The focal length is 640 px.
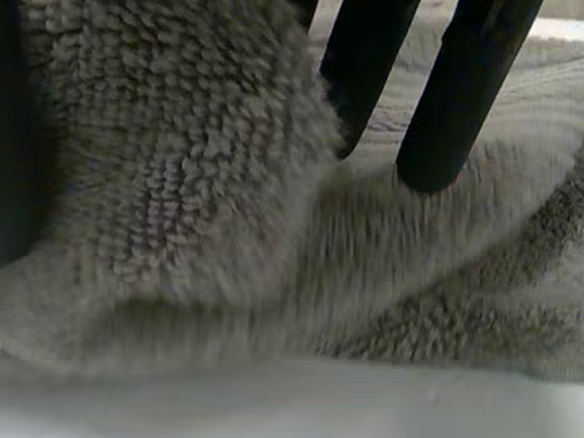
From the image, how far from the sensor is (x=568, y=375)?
0.690 feet

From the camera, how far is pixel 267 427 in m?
0.195

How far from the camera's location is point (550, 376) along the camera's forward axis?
211 mm

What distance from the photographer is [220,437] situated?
191 mm

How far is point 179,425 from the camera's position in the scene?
19.4cm
